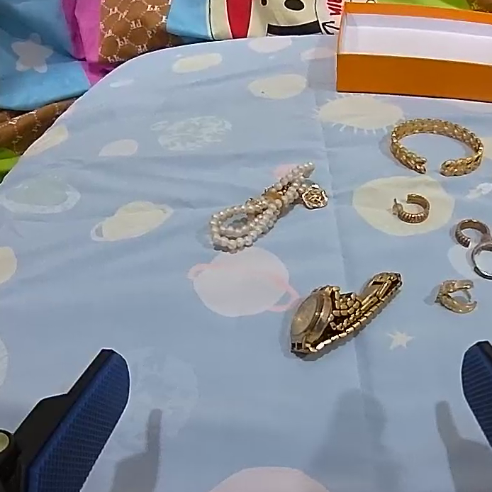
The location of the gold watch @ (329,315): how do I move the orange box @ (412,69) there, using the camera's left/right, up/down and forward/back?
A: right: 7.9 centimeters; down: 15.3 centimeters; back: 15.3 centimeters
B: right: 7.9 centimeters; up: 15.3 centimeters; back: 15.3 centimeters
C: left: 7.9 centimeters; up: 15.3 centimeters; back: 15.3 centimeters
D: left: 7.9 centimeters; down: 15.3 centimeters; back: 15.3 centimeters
D
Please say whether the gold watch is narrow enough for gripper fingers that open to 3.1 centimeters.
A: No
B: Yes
B
